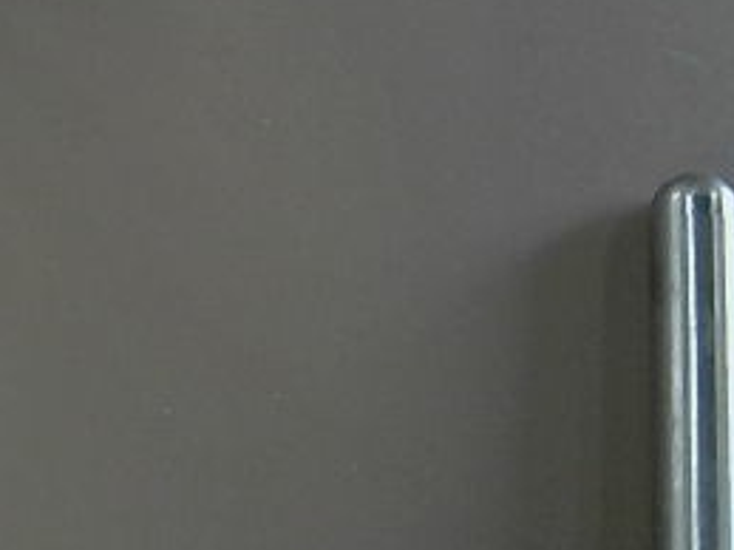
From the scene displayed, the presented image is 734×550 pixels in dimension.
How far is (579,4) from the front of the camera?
40.6 centimetres

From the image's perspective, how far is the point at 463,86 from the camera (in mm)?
397

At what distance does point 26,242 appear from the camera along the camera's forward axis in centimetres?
37.0

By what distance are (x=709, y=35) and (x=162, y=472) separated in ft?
0.683

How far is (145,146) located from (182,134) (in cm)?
1.1

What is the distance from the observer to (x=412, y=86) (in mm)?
394

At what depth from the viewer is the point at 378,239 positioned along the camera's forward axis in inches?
15.31

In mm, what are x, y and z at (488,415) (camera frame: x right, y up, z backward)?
(34, -39, -391)

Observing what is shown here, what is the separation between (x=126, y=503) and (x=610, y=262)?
0.513ft

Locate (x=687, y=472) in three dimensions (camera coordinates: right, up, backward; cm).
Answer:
(8.7, -5.4, -39.0)

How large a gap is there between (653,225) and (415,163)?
71 millimetres

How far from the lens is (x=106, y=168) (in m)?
0.376

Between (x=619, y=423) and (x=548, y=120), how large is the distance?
89 millimetres

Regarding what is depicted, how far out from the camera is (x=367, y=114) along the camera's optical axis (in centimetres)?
39.1

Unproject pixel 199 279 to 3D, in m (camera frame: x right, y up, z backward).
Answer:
(-0.048, -0.001, -0.379)

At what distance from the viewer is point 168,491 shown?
14.70 inches

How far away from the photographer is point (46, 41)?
14.76 inches

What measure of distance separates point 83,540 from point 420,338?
4.37 inches
